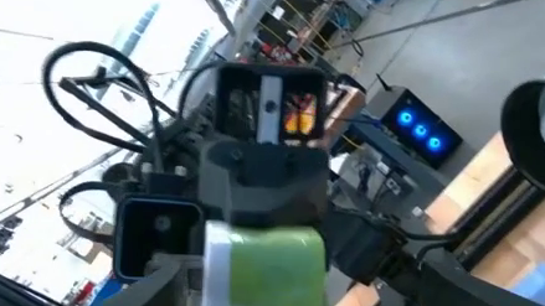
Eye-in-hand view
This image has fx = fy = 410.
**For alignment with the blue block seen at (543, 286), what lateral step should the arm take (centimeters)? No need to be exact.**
Right by 25 cm

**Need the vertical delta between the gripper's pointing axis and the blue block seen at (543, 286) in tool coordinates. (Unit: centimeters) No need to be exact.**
Down by 14 cm

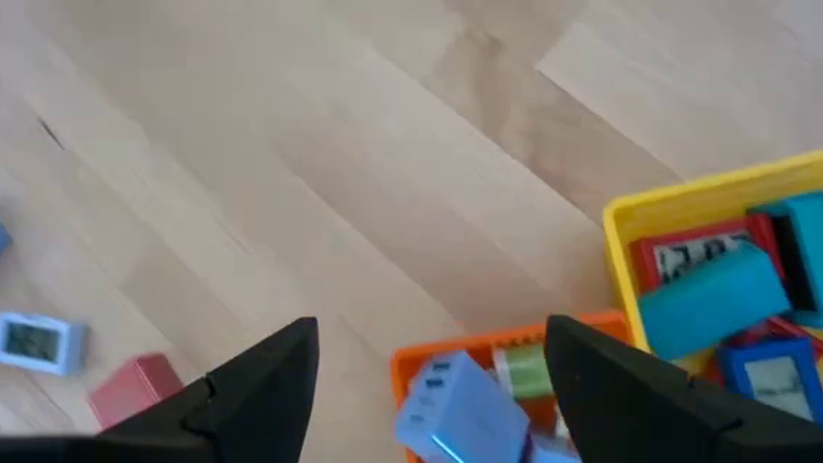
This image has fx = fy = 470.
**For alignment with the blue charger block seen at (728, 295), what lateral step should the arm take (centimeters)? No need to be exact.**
Right by 15 cm

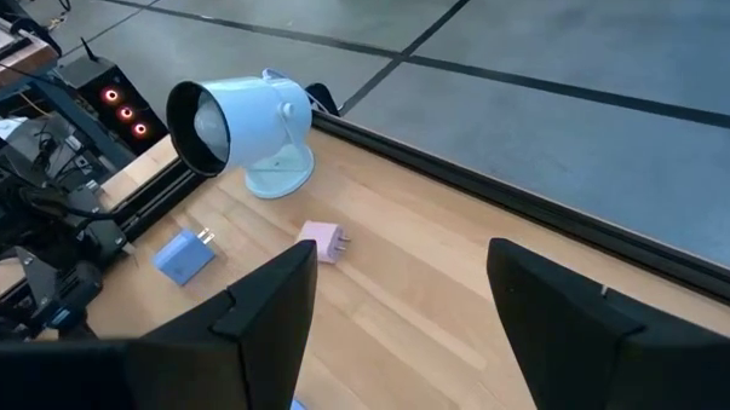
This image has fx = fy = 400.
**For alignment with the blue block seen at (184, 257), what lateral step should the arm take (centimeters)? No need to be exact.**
Left by 23 cm

